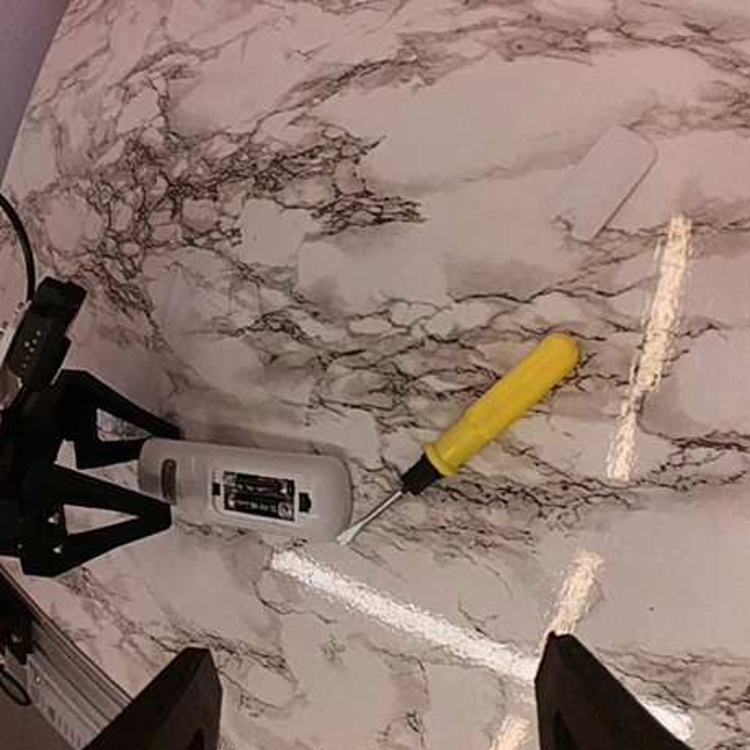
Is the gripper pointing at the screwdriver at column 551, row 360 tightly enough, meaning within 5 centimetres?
nope
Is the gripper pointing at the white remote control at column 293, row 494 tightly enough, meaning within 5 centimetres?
nope
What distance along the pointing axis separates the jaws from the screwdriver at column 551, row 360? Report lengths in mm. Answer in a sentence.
The screwdriver at column 551, row 360 lies ahead of the gripper tips, along the gripper axis, by 148 millimetres.
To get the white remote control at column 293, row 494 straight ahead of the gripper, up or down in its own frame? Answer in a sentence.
In the tool frame, pointing straight at the white remote control at column 293, row 494 requires the gripper to move down.
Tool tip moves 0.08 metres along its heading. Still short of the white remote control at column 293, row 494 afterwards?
yep
